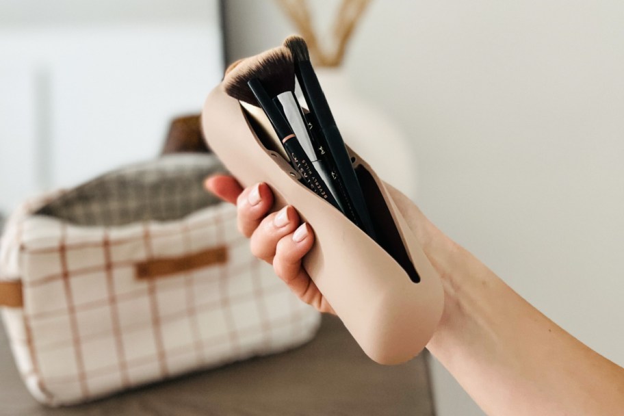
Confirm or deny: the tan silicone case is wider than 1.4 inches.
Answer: Yes
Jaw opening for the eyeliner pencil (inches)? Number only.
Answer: 0.3
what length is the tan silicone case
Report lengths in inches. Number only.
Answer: 7.0
